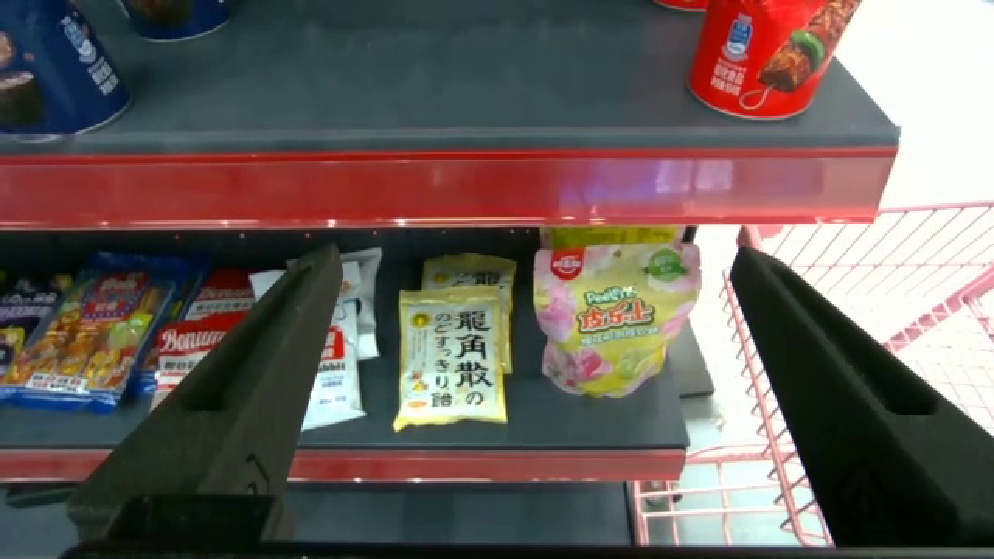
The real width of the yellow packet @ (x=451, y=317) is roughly 12.5 centimeters.
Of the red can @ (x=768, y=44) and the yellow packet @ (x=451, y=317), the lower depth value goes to the red can.
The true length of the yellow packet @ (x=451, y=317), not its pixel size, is 17.7 centimeters.
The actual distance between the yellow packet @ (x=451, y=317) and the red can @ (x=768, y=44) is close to 49.3 centimeters.
